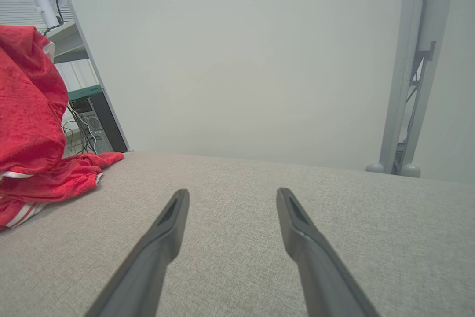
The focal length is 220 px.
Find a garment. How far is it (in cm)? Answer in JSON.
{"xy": [10, 110], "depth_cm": 28.3}
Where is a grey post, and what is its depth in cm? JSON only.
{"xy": [405, 88], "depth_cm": 43.4}
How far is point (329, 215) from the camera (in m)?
0.212
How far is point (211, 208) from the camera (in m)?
0.251
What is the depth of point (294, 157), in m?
0.611
